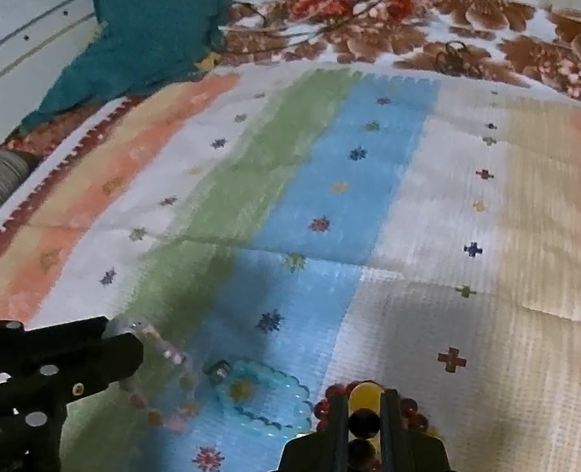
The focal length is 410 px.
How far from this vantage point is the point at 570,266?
29.0 centimetres

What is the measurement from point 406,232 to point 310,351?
0.460ft

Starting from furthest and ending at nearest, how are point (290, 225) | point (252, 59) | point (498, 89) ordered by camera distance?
point (252, 59) → point (498, 89) → point (290, 225)

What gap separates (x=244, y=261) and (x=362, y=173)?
0.521 feet

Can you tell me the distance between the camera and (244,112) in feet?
1.907

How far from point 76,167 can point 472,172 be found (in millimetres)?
583

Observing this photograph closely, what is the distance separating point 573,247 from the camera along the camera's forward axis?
0.996ft

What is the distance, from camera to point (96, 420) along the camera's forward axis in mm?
279

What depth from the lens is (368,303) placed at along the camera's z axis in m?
0.306

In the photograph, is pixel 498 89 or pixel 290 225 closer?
pixel 290 225

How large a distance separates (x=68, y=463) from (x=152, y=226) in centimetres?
25.7

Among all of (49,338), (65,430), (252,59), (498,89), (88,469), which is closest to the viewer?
(49,338)

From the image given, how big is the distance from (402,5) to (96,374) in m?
0.888

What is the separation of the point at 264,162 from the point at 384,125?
15.2cm

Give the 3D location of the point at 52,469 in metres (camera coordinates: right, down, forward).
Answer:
(-0.067, 0.056, 0.083)

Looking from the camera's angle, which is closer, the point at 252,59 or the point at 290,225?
the point at 290,225

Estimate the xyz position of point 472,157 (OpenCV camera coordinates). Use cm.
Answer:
(19.6, -9.3, 41.7)

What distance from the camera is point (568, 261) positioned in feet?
0.964

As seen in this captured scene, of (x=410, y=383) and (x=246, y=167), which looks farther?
(x=246, y=167)

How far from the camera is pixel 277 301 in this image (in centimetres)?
33.0

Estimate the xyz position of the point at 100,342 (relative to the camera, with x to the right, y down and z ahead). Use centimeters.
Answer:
(-7.5, 3.7, 14.4)

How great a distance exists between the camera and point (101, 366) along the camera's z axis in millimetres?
134

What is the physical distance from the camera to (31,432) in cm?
8.3
